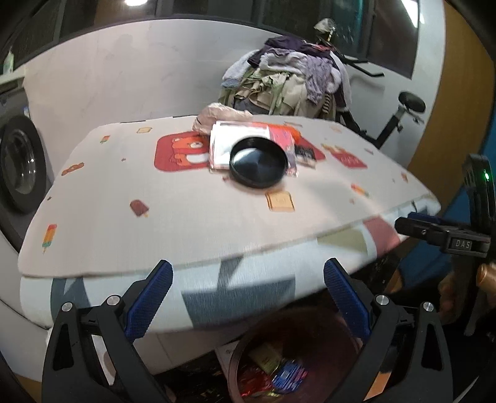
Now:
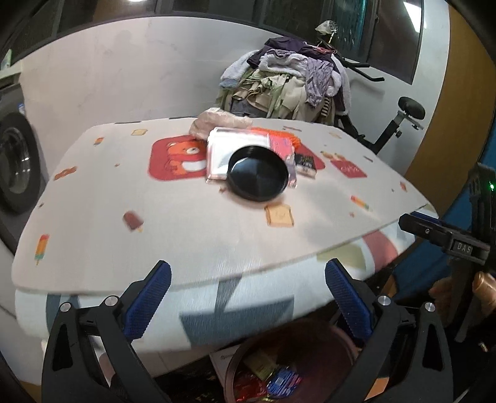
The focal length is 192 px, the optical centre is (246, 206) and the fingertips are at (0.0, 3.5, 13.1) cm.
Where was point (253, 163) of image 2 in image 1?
[254, 153]
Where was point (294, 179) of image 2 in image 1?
[294, 169]
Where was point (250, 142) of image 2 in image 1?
[250, 133]
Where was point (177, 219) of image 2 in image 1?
[181, 206]
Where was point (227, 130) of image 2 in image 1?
[228, 124]
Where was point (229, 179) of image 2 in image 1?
[231, 168]
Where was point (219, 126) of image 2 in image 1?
[220, 120]
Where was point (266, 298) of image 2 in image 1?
[267, 278]
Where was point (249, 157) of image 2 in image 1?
[250, 147]
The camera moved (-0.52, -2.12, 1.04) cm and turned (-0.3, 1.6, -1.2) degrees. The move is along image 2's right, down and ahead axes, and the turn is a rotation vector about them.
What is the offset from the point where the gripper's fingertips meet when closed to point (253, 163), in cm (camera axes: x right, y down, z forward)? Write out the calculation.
Match in image 1: (254, 153)
Lens distortion: too large to triangulate
Depth by eye ~ 29.4 cm
Right of the camera = (x - centre x) * depth / focal length = (253 - 246) * 29.4 / 192 = 1.1 cm
Down from the camera = (y - centre y) * depth / focal length = (163 - 206) * 29.4 / 192 = -6.6 cm
From the fingertips = (right, down, depth) - fingertips = (1.1, -6.6, 29.4) - (0.0, 3.5, 13.1) = (1.1, -10.1, 16.3) cm
Is that point where the fingertips would close? no
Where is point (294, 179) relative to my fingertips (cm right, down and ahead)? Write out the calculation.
Match in image 1: (294, 169)
Lens distortion: too large to triangulate
Depth by eye ~ 32.7 cm
Right of the camera ~ 8.4 cm
Down from the camera ~ -4.6 cm
From the fingertips = (right, down, depth) - fingertips = (8.4, -4.6, 32.7) - (0.0, 3.5, 13.1) = (8.4, -8.1, 19.6) cm
Is that point where the fingertips would close? no
